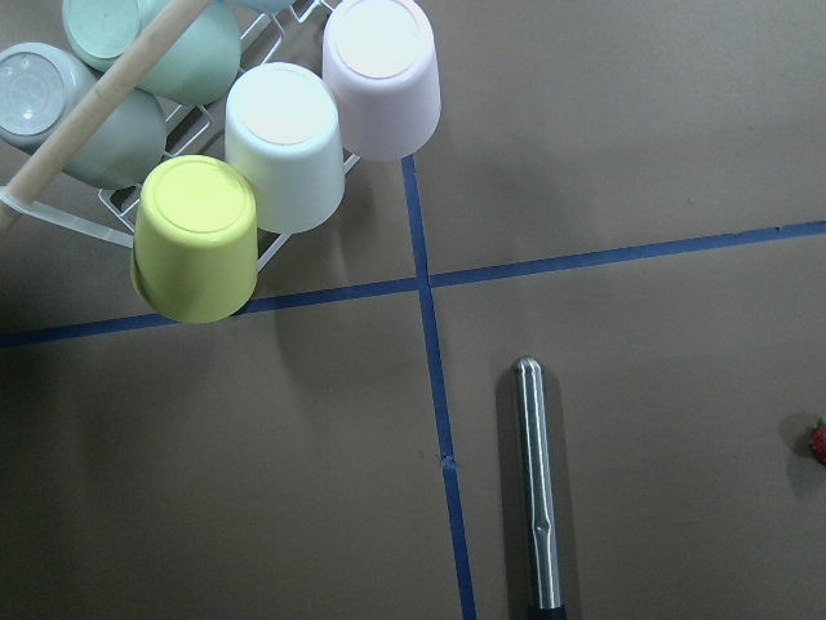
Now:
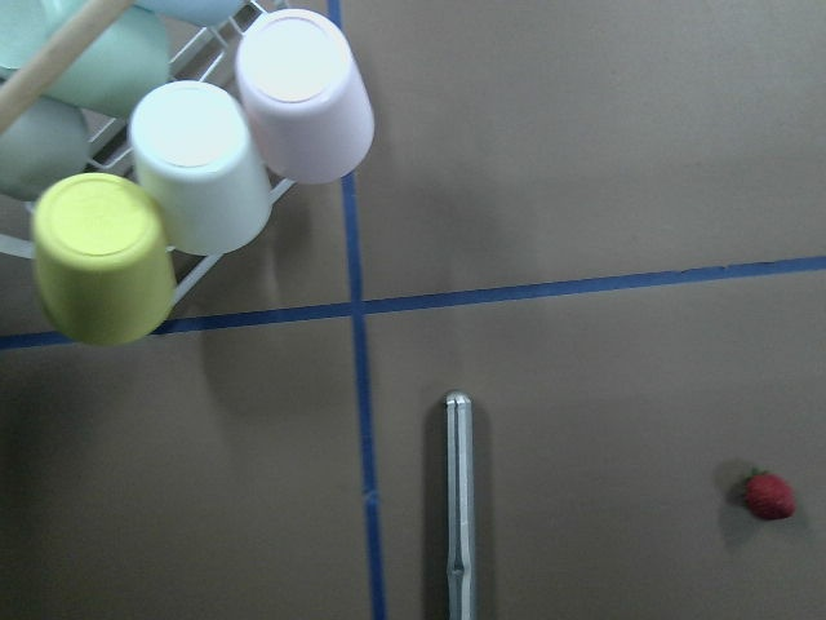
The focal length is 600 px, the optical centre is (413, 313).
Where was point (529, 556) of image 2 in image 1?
[604, 513]
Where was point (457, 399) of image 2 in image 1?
[527, 365]
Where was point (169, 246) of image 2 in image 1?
[257, 224]
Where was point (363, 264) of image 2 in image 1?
[427, 239]
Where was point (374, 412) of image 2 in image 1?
[446, 382]
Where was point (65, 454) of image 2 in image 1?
[149, 435]
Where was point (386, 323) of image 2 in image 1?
[453, 295]
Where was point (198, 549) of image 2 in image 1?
[282, 520]
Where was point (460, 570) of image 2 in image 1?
[543, 527]
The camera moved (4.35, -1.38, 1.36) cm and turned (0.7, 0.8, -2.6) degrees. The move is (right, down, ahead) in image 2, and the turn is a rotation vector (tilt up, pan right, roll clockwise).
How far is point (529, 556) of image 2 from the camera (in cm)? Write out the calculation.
Same point in image 1: (604, 513)
Lens distortion: small
Without the rotation = (604, 513) rotated by (-0.7, -0.8, 2.6) degrees = (586, 529)
Shift in x = 586 - 529 = 57 px
Pixels from centre = 586 - 413 = 173 px
Depth = (focal length × move right - pixels from centre × move ahead) / shift = (600 × 4.35 - 173 × 1.36) / 57 = (2610 - 235.28) / 57 = 2374.72 / 57 = 41.7 cm
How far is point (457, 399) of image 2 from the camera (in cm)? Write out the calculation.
Same point in image 1: (527, 365)
Lens distortion: small
Without the rotation = (527, 365) rotated by (-0.7, -0.8, 2.6) degrees = (516, 377)
Shift in x = 516 - 457 = 59 px
Pixels from centre = 516 - 413 = 103 px
Depth = (focal length × move right - pixels from centre × move ahead) / shift = (600 × 4.35 - 103 × 1.36) / 59 = (2610 - 140.08) / 59 = 2469.92 / 59 = 41.9 cm
